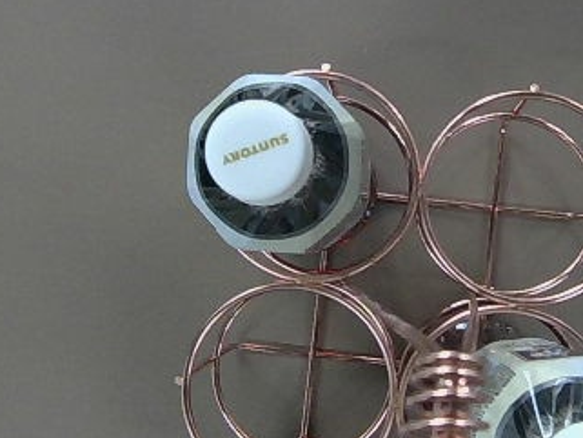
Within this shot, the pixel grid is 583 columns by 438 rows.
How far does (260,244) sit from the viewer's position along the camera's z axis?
0.286 m

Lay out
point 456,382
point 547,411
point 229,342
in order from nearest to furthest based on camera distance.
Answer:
point 547,411, point 456,382, point 229,342

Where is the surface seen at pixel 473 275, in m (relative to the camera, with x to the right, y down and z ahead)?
(0.097, 0.030, 0.446)

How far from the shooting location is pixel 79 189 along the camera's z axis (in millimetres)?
472

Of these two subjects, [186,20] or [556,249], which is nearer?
[556,249]

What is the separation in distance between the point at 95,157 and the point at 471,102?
0.681ft

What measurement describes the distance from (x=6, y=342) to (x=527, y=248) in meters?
0.286

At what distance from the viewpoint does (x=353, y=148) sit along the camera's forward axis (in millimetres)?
286

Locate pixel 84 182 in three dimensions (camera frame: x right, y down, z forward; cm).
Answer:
(-11.3, -2.0, 47.2)

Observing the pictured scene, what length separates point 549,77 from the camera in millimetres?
445

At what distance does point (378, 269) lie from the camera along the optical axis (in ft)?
1.481

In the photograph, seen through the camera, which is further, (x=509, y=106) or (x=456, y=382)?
(x=509, y=106)

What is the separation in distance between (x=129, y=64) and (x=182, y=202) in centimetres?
8.2

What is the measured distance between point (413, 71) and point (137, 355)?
214mm

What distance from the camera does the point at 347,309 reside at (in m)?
0.453

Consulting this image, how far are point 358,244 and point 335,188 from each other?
177 millimetres

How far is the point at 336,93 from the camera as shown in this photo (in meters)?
0.454

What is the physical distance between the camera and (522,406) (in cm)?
26.5

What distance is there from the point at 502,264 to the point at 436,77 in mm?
107

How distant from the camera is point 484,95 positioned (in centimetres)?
44.9

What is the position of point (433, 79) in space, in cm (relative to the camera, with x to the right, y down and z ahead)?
(7.7, -7.6, 45.2)

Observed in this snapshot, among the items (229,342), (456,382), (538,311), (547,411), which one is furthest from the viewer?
(229,342)

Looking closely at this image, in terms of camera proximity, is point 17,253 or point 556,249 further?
point 17,253
